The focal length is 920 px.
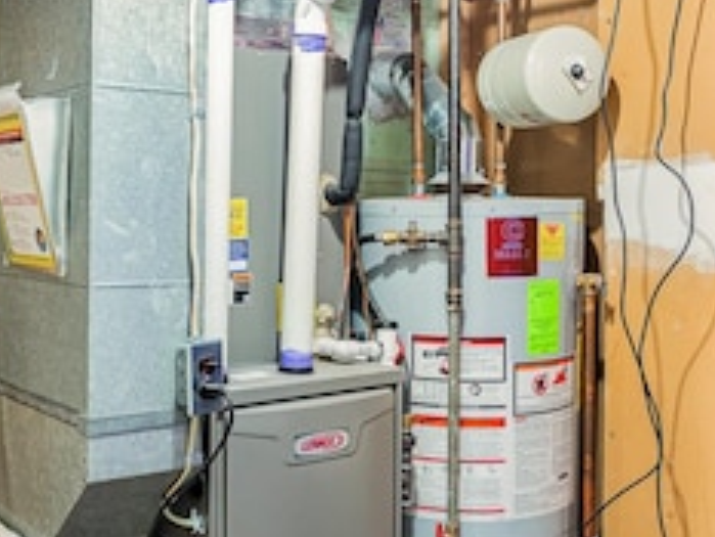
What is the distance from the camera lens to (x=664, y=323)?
241cm

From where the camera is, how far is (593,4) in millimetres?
2685

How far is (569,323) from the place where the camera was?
244 centimetres

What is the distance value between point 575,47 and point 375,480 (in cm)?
115

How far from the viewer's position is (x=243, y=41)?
7.55 feet

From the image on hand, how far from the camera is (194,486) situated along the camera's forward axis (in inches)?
76.0

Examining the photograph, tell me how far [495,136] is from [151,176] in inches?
54.1

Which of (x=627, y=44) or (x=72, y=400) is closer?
(x=72, y=400)

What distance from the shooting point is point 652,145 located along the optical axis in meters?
2.42

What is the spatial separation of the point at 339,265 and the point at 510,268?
419 mm

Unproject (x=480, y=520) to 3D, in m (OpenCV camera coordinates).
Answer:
(0.28, 0.60, 2.34)

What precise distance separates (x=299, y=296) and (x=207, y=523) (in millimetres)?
531

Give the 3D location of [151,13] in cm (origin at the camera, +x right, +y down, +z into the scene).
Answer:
(-41, -50, 175)

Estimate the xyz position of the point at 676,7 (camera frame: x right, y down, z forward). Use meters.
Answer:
(0.76, -0.64, 2.34)

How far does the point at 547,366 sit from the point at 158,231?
3.55 feet

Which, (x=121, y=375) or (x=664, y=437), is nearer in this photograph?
(x=121, y=375)

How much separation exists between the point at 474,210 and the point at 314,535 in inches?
33.5

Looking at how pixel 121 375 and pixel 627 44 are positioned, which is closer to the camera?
pixel 121 375

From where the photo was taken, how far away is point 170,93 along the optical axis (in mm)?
1794

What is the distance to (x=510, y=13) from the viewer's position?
2.88 metres

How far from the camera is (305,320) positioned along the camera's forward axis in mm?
2108
